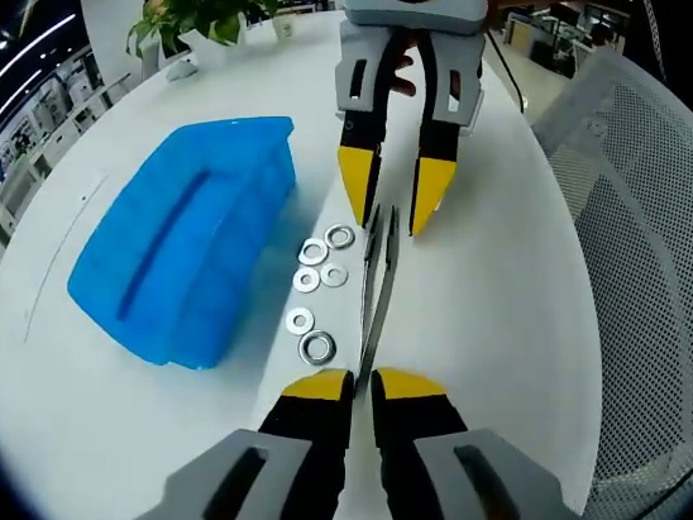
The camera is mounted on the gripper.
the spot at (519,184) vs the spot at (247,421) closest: the spot at (247,421)
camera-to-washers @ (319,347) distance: 13.4 centimeters
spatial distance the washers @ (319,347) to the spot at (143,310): 13.0 centimeters
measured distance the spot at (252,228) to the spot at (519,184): 21.2 centimeters
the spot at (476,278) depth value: 14.7 centimeters
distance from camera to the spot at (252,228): 14.9 centimeters
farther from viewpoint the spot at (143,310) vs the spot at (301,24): the spot at (301,24)
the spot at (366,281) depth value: 15.2 centimeters
